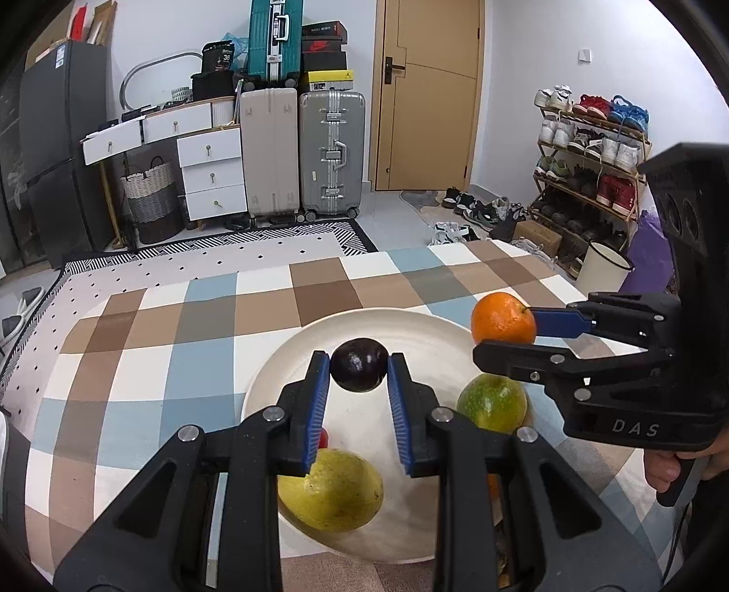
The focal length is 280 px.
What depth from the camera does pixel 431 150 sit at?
2390mm

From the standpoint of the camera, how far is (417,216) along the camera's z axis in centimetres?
205.8

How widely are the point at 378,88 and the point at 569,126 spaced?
60.32 inches

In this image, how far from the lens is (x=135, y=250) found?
1457mm

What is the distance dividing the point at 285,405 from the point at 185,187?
1935 mm

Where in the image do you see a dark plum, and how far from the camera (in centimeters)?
(360, 364), 12.2 centimeters

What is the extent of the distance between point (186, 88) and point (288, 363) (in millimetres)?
2179

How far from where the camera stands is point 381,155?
2297 mm

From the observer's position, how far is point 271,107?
1.322m

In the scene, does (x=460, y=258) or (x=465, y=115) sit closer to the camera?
(x=460, y=258)

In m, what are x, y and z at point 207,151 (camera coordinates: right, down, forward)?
(-0.956, -0.878, 1.372)

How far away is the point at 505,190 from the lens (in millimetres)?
2338

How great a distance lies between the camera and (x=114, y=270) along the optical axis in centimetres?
125.8

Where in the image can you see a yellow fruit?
[331,491]

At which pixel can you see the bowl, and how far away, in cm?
(282, 366), 23.8 cm

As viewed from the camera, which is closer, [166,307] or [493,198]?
[166,307]

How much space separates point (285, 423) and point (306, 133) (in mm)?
1754

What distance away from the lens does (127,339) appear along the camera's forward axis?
0.834 ft

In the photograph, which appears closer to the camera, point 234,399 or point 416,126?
point 234,399

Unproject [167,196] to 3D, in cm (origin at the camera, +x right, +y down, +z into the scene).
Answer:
(-132.9, -66.4, 148.2)
